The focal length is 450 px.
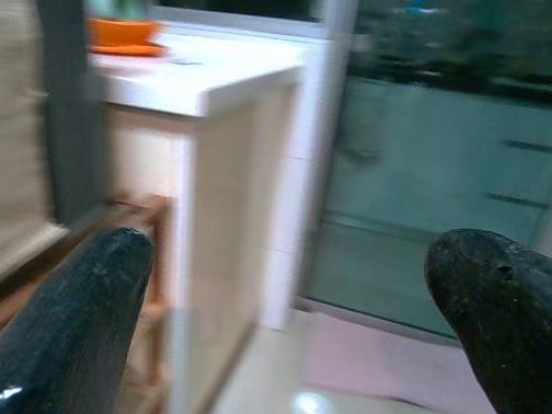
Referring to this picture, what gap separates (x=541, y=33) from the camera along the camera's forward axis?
101.9 centimetres

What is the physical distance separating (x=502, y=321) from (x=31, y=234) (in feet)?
1.351

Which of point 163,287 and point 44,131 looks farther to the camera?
point 163,287

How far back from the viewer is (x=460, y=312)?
9.0 centimetres

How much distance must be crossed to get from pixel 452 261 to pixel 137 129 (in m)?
0.582

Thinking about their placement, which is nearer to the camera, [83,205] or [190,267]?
[83,205]

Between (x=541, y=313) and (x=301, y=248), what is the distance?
1103mm

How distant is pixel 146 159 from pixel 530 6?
0.924 meters

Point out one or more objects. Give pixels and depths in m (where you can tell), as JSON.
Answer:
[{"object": "pinkish mat", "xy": [397, 360]}, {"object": "orange dish", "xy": [123, 32], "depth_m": 0.797}]

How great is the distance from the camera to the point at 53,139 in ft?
1.303

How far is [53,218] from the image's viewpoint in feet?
1.369

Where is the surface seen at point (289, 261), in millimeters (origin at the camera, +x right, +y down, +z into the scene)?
(35, 144, 1164)

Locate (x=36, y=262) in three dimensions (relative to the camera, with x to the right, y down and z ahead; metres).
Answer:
(-0.233, 0.054, 0.411)

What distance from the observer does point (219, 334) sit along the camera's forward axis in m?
0.907

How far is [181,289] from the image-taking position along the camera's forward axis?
692 millimetres

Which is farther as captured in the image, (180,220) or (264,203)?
(264,203)

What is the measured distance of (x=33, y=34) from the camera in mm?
350

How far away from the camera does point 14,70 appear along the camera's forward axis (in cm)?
33.9
